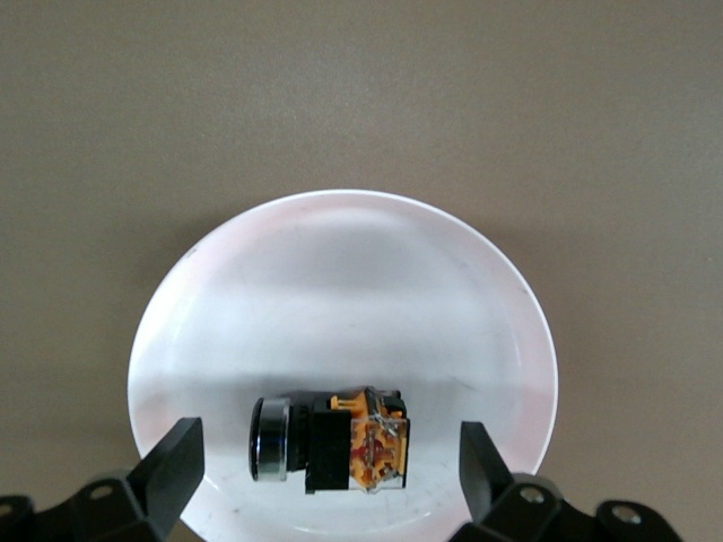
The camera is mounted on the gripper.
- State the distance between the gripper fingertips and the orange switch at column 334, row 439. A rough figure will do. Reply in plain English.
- My estimate: 1 inch.
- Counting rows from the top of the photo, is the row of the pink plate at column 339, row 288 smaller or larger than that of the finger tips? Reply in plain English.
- The row number is smaller for the pink plate at column 339, row 288.
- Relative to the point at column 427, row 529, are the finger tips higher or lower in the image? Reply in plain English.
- In the image, the finger tips appear higher than the point at column 427, row 529.
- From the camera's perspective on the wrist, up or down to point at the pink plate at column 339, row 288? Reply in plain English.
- It's up.
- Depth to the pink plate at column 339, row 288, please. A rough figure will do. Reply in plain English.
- 8 inches or so.
